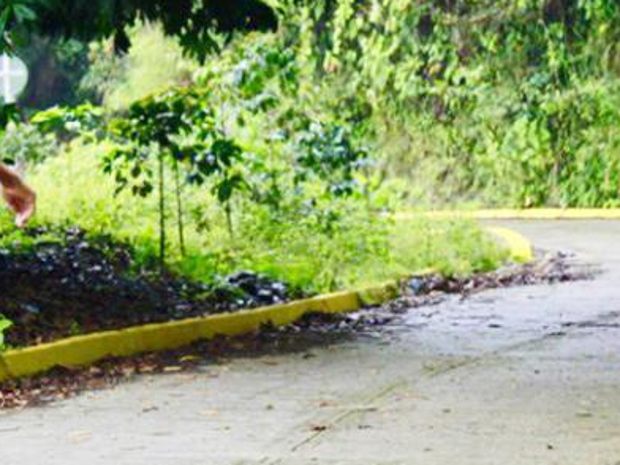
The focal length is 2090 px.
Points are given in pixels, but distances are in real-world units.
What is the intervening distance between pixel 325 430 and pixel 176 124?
845 centimetres

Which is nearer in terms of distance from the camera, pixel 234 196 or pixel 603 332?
pixel 603 332

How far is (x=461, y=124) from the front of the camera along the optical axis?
4023 centimetres

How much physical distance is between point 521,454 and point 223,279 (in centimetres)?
959

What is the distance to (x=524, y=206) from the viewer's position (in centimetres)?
3989

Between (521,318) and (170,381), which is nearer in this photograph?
(170,381)

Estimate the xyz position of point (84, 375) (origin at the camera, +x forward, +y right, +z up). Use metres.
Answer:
(13.02, -1.41, -0.89)

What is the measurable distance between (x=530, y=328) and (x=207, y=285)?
3.31 m

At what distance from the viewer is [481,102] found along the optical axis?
129 feet

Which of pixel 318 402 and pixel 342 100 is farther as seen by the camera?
pixel 342 100

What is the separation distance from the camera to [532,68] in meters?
39.2

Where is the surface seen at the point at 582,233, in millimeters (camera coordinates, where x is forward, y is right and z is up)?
(32665, 4222, -14)

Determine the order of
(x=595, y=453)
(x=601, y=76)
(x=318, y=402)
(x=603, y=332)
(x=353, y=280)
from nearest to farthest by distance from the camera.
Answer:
(x=595, y=453) → (x=318, y=402) → (x=603, y=332) → (x=353, y=280) → (x=601, y=76)

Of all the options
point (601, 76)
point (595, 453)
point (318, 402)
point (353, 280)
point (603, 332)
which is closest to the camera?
point (595, 453)

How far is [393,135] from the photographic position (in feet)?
134

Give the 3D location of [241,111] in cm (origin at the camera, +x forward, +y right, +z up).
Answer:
(2318, -76, 134)

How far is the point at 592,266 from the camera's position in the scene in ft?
81.9

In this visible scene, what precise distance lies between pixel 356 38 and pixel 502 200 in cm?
422

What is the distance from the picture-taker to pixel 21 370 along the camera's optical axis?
12.8 meters

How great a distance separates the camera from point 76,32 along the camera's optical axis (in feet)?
48.7

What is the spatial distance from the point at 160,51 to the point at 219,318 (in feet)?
87.3

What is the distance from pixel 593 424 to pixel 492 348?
4138mm

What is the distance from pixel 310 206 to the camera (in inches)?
913
